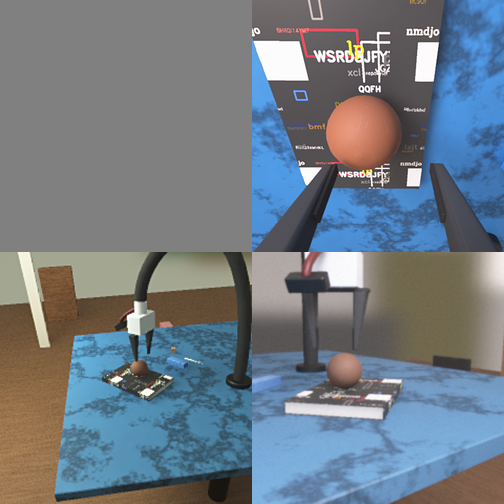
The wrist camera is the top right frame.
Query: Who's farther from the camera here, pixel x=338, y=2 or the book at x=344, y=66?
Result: The book at x=344, y=66 is deeper.
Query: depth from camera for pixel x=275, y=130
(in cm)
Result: Pixel x=275, y=130 sits about 23.6cm away.
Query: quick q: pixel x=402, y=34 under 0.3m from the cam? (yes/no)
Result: yes
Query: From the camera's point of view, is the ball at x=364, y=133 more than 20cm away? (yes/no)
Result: no
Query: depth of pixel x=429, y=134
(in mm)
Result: Somewhere near 224mm.
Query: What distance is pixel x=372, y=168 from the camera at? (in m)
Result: Roughly 0.150m from the viewpoint.
